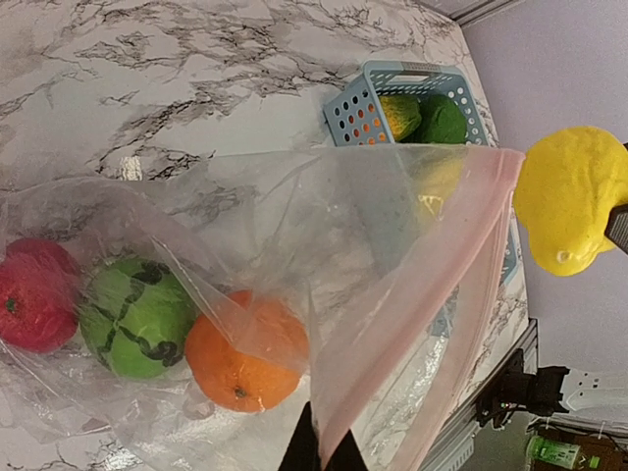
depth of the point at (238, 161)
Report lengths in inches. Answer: ~11.3 in
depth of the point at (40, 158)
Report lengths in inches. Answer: ~7.4 in
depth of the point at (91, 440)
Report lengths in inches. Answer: ~7.5 in
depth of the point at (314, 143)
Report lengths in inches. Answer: ~13.2 in
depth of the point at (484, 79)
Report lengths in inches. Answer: ~24.1 in
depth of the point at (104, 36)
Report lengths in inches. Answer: ~8.5 in
